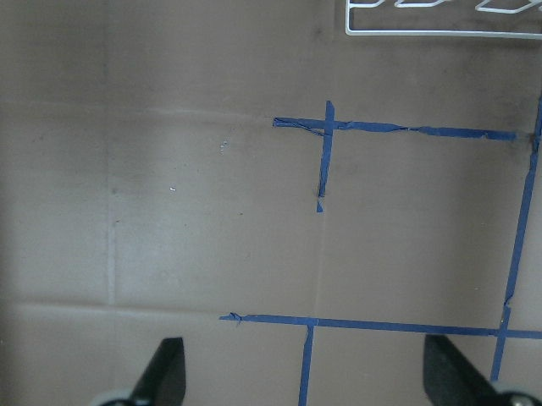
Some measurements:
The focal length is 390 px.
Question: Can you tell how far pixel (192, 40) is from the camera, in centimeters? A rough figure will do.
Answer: 43 centimeters from the camera.

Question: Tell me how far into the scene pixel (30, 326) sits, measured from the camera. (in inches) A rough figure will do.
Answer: Estimated at 20 inches.

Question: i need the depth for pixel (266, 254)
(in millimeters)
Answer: Its depth is about 477 millimeters.

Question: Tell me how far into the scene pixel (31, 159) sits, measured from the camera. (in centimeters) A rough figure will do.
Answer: It's roughly 46 centimeters from the lens.

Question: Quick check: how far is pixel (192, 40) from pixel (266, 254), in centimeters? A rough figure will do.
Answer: I'd say 26 centimeters.

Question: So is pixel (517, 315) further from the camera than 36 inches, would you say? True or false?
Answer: false

